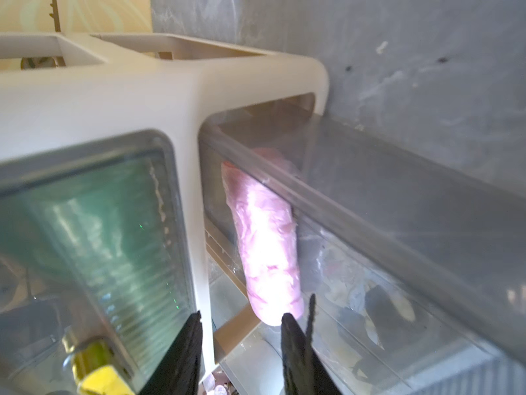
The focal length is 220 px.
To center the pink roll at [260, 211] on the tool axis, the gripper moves 1 centimetre right and 3 centimetres up.
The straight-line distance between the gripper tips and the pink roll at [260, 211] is 5 centimetres.
